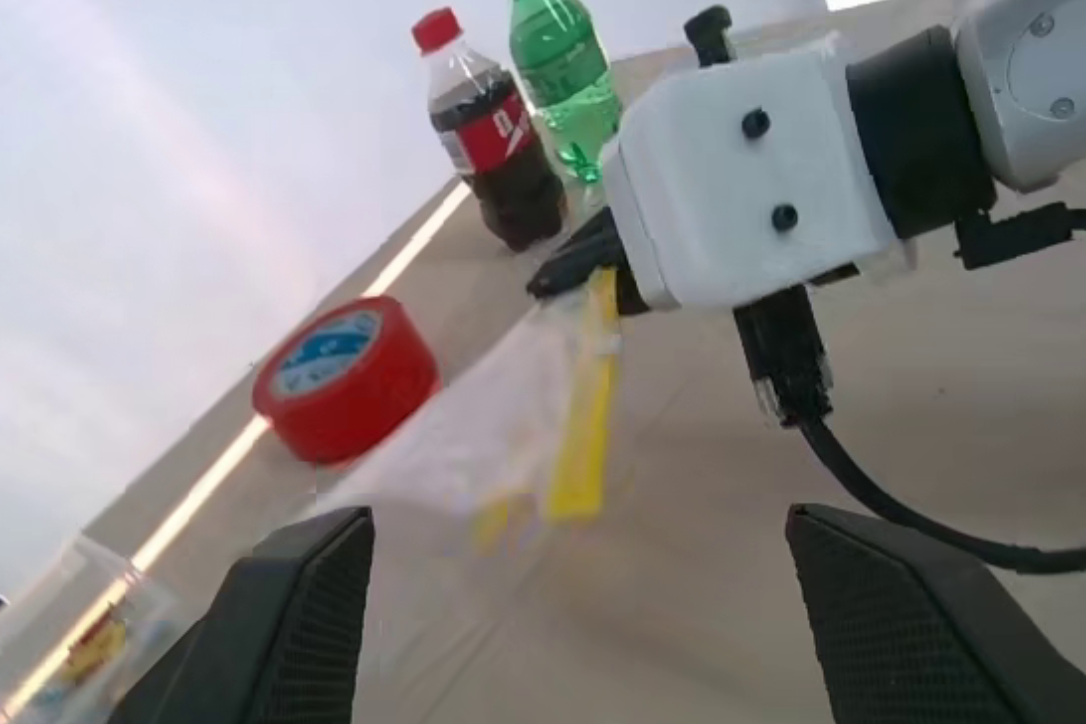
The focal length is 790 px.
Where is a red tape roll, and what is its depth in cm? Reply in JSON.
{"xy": [355, 372], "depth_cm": 49.0}
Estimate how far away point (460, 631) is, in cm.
34.6
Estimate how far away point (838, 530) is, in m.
0.092
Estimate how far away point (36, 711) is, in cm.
44.2
